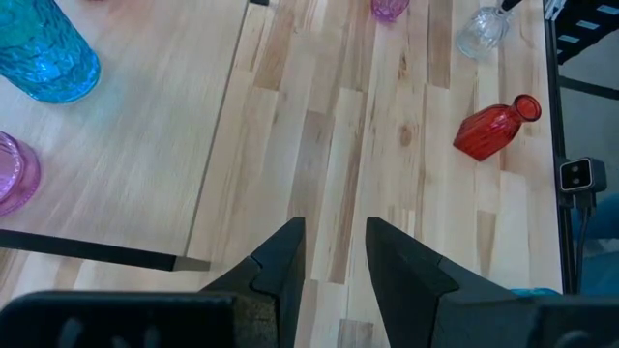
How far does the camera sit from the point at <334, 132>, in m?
0.451 meters
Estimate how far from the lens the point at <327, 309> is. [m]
0.386 meters
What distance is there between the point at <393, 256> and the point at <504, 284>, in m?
0.448 meters
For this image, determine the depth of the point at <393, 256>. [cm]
8.0 centimeters
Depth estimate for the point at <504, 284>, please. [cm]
43.1 centimeters
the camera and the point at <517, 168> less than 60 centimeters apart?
Yes
